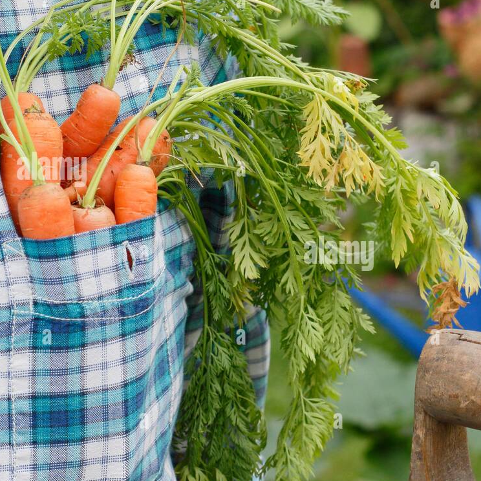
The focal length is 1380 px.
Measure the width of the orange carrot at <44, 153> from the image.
2.7cm
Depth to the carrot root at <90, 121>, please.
60.7cm
